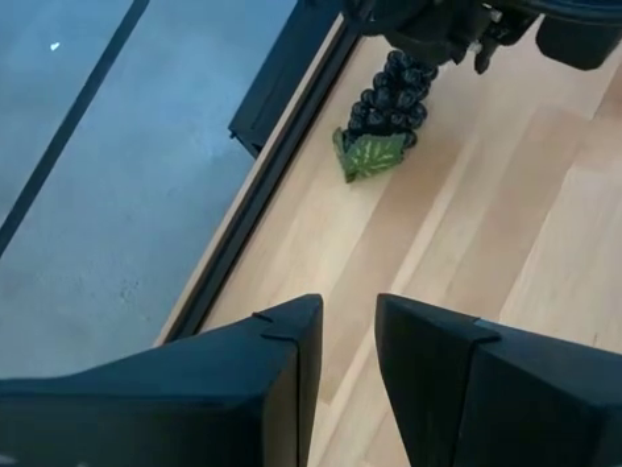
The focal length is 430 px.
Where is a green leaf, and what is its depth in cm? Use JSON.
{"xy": [368, 157], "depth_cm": 38.6}
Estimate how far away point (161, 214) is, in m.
1.357
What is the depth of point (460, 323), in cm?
7.7
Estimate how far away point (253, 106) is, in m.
0.932
